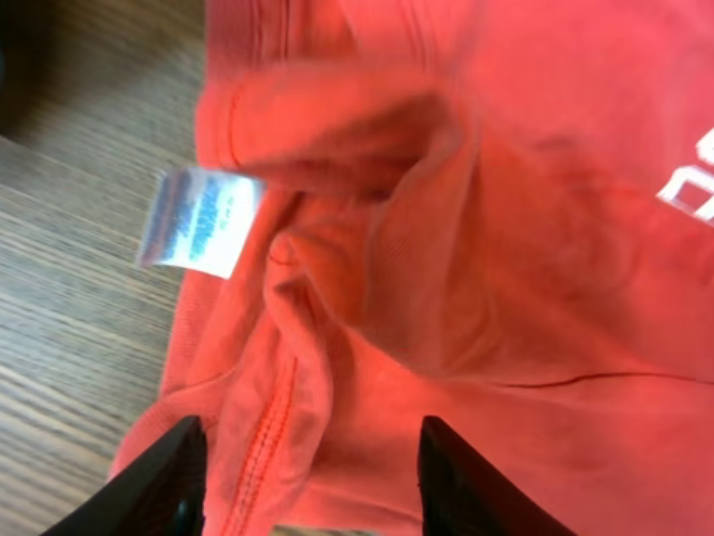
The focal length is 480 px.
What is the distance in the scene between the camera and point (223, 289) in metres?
0.160

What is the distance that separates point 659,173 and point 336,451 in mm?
144

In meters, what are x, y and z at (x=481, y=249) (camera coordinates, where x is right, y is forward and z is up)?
(0.041, 0.164, 0.006)

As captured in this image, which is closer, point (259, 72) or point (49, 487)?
point (259, 72)

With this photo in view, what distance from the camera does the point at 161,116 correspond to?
148mm

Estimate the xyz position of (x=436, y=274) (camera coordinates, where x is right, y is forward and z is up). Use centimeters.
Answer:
(2.5, 15.9, -0.2)

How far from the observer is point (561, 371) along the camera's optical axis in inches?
6.96

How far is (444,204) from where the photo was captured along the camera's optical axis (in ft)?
0.506

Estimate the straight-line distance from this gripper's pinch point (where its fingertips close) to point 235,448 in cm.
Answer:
7.9

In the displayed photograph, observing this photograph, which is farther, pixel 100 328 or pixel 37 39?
pixel 100 328

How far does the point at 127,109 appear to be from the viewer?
147 millimetres

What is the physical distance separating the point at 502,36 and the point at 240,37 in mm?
81

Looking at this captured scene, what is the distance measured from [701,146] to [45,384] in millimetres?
240

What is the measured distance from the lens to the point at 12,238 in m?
0.152

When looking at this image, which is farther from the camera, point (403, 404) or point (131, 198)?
point (403, 404)

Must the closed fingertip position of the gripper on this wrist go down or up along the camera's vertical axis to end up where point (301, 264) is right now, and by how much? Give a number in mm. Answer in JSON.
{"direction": "up", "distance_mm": 35}

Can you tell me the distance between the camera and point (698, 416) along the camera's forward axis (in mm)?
188

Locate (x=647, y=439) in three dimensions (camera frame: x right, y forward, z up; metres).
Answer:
(0.108, 0.188, -0.064)

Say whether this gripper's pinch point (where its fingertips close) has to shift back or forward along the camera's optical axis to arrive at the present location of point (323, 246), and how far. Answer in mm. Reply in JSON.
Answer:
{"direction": "forward", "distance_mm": 54}

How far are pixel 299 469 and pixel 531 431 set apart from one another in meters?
0.086

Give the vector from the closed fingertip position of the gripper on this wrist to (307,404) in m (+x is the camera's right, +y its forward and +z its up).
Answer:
(-0.008, 0.065, -0.011)

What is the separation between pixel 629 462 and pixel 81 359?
0.680ft

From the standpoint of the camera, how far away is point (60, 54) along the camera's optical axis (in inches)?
5.52

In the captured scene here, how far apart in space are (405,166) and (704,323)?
0.398 ft

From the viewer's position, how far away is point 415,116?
149 millimetres
